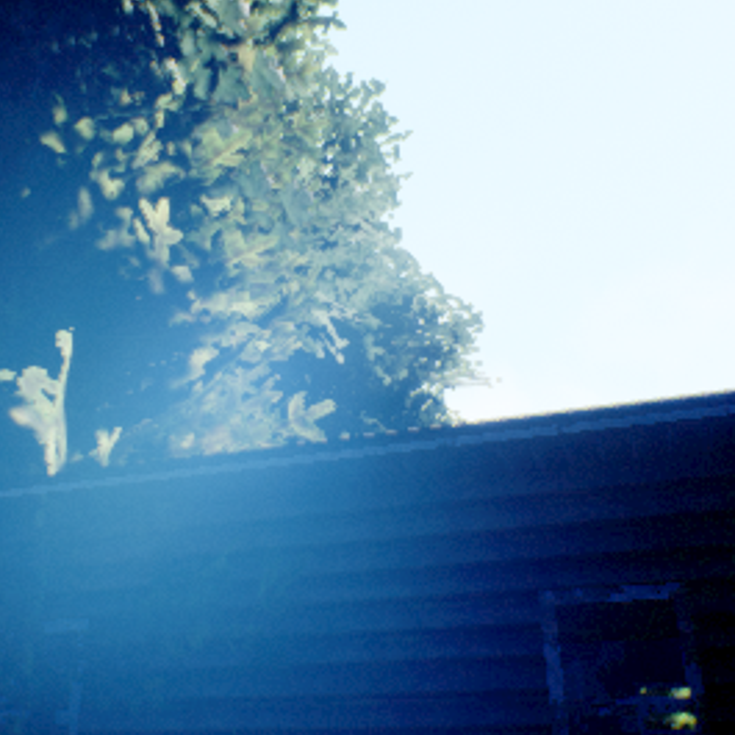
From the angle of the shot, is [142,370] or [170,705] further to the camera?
[142,370]

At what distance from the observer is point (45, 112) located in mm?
9650

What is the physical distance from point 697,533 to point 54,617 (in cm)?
553

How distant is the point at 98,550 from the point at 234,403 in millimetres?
1937

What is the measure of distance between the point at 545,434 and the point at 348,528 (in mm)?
2213

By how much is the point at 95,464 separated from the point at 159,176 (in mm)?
3659

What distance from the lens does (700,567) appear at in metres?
6.52

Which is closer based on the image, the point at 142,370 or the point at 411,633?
the point at 411,633

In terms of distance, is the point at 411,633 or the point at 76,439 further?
the point at 76,439

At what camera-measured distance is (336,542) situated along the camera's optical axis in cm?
745

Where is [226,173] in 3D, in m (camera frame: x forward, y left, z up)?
(11.03, 1.81, 2.46)

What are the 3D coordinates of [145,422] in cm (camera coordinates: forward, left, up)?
(879, 223, -54)

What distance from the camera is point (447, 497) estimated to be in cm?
729

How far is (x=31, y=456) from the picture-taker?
8.12 m

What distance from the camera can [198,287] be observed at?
31.0 ft

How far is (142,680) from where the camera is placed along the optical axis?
7448 mm

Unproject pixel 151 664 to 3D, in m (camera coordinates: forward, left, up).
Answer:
(7.46, 1.82, -2.47)

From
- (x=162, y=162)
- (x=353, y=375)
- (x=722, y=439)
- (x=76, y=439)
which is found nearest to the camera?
(x=722, y=439)

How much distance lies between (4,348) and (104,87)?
297 centimetres

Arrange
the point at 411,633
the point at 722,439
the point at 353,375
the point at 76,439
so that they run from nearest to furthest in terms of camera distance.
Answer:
the point at 722,439 < the point at 411,633 < the point at 76,439 < the point at 353,375

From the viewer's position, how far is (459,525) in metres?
7.18

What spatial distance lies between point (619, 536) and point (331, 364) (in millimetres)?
17221

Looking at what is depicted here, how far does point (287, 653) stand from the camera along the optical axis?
7.25m
